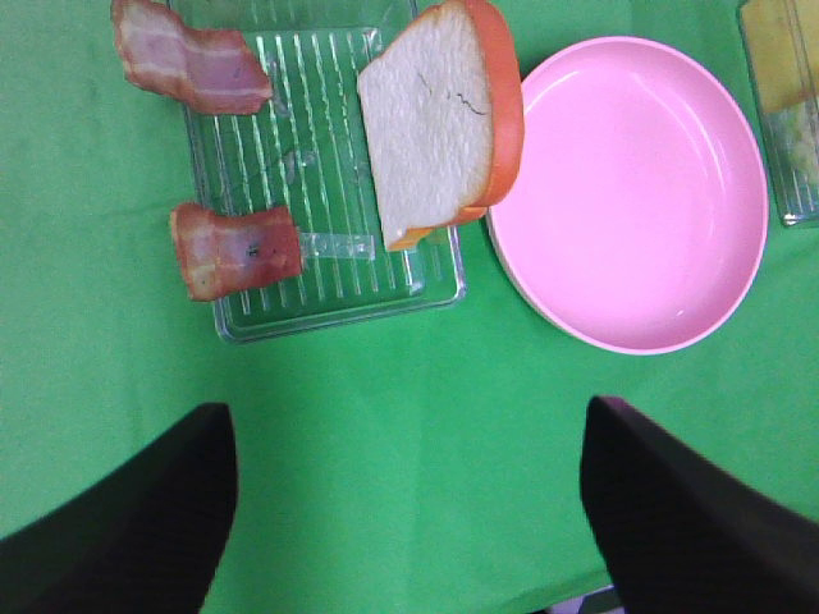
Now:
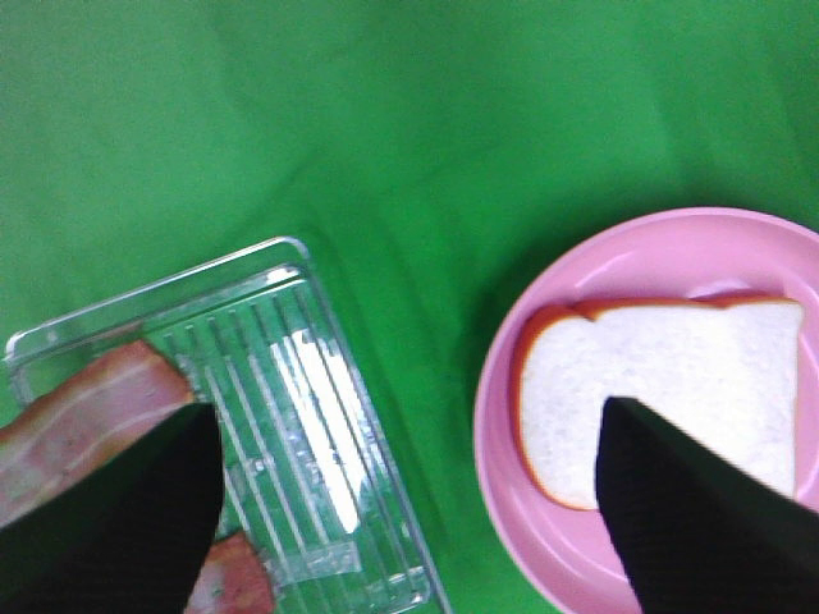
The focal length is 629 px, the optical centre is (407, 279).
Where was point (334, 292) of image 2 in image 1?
hidden
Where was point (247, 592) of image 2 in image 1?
[281, 255]
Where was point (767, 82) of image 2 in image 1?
out of view
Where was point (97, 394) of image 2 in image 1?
[200, 55]
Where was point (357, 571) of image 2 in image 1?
[370, 259]
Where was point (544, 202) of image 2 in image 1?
[543, 31]
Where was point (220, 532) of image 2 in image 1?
[267, 204]
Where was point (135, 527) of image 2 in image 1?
on the gripper
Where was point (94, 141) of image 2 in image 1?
out of view
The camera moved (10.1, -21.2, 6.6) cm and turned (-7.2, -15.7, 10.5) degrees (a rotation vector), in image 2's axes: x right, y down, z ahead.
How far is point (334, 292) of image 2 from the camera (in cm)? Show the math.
Match in image 1: hidden, so can't triangulate
Depth by eye: about 31.2 cm
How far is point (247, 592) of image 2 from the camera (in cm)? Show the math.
Match in image 1: (281, 255)
Lens distortion: small
Without the rotation = (281, 255) rotated by (7.2, 15.7, -10.5) degrees = (444, 184)
Disparity in y = 184 - 592 = -408 px
Pixels from centre = 184 - 279 = -95 px
Depth = (focal length * move down - pixels from centre * move ahead) / disparity = (629 * (-21.2) - (-95) * 6.6) / (-408) = (-13334.8 - (-627)) / (-408) = -12707.8 / (-408) = 31.1 cm
